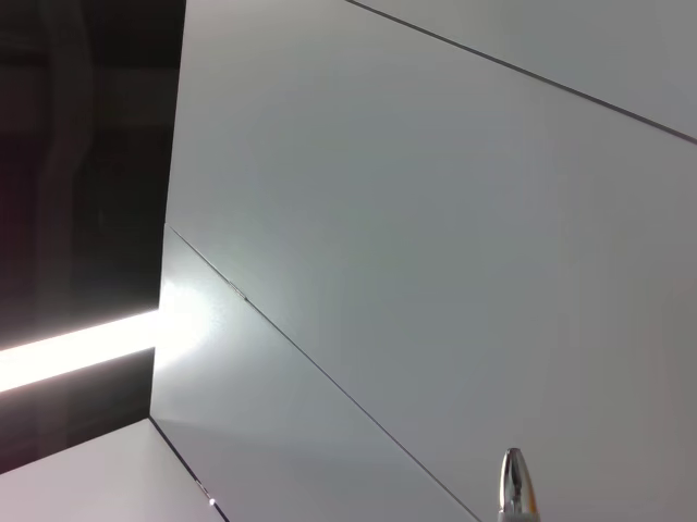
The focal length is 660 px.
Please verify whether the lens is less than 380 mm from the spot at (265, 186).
no
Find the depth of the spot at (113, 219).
3215 mm
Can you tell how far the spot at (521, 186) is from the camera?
540 mm
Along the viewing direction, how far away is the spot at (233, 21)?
810 mm
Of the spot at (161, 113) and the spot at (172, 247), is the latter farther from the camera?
no
